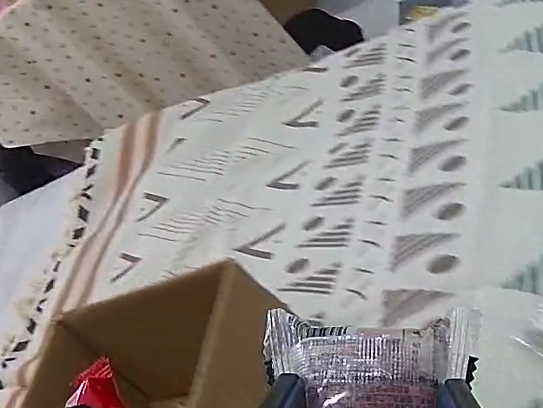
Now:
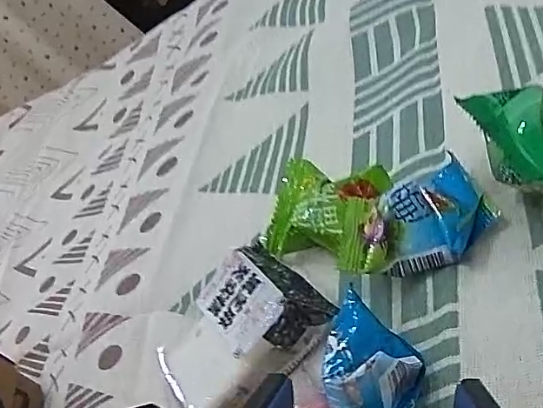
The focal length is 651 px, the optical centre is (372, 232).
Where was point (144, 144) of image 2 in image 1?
[403, 143]
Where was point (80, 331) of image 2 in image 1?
[379, 307]
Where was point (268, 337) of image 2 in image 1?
out of view
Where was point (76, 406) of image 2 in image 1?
hidden
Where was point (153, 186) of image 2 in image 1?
[439, 180]
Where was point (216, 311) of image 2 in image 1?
out of view
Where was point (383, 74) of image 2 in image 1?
out of view
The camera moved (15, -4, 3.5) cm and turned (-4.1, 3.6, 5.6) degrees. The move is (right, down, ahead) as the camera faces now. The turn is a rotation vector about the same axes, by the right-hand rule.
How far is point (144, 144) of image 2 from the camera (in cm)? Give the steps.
In image 1: (403, 143)
Lens distortion: too large to triangulate
Estimated depth ≈ 45.2 cm
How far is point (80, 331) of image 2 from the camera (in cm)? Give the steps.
In image 1: (379, 307)
Lens distortion: too large to triangulate
Estimated depth ≈ 34.3 cm
